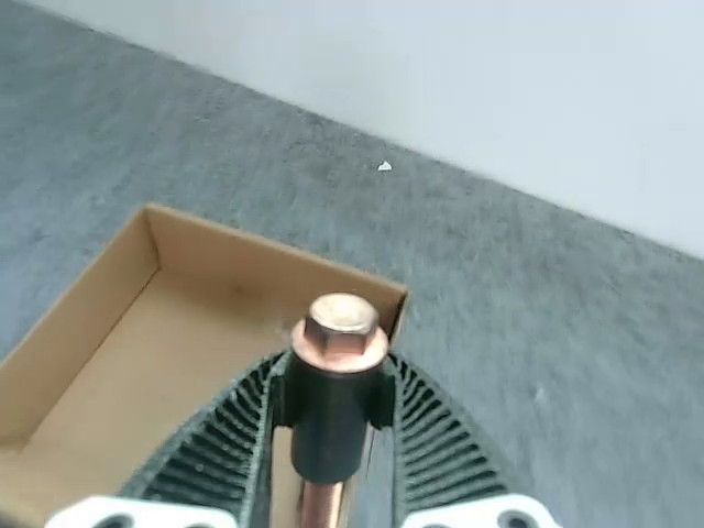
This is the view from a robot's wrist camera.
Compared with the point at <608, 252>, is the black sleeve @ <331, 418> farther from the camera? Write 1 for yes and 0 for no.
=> 0
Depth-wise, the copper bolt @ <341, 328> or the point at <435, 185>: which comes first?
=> the copper bolt @ <341, 328>
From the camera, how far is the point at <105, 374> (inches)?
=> 10 inches
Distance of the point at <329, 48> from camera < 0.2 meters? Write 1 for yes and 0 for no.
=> 0
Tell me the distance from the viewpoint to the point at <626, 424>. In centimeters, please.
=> 28 centimeters
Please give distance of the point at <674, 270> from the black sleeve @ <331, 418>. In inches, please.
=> 13 inches
